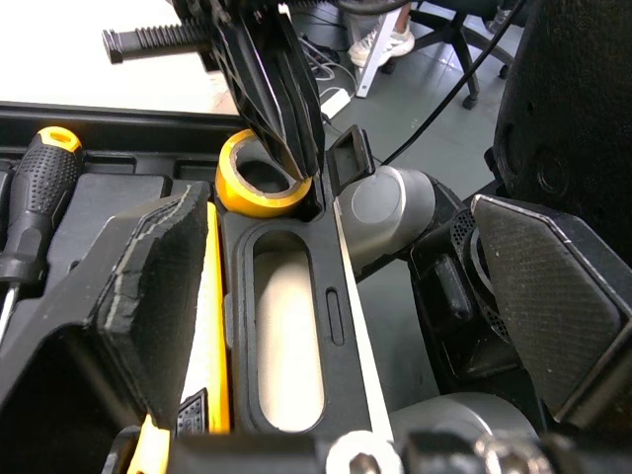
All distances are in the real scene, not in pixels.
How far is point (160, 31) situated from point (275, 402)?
0.513ft

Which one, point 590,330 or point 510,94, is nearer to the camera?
point 590,330

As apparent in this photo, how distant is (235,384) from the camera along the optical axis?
5.38 inches

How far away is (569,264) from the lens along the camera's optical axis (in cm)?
6.7

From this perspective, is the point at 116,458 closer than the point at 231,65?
Yes

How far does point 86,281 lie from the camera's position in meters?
0.058

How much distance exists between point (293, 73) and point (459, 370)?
0.879ft

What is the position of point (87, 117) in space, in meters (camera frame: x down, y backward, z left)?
(-0.057, -0.186, 0.110)

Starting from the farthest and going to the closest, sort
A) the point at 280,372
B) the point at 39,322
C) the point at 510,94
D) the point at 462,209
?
1. the point at 462,209
2. the point at 510,94
3. the point at 280,372
4. the point at 39,322

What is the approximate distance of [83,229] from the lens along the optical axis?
159 millimetres

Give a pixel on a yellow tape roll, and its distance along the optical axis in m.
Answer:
(236,182), 0.174 m

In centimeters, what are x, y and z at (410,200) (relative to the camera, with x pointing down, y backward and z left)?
(-3.4, -37.8, -9.1)

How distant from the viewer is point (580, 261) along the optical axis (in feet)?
0.218

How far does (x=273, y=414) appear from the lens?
5.48 inches

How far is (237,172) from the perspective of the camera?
17.9cm

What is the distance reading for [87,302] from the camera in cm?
5.5

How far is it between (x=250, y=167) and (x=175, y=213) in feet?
0.404
